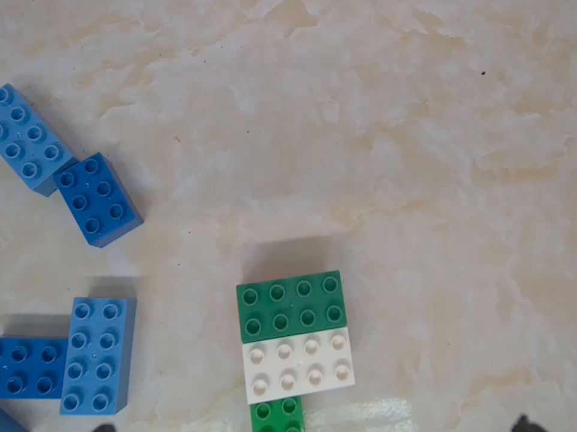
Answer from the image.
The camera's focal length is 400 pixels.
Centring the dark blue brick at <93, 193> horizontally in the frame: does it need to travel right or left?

Right

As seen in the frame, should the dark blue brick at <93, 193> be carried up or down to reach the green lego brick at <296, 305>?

Down

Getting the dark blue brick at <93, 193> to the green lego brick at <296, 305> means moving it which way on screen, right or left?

Right

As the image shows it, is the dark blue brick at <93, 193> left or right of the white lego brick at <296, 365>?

Left

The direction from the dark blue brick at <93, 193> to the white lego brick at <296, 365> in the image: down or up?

Down

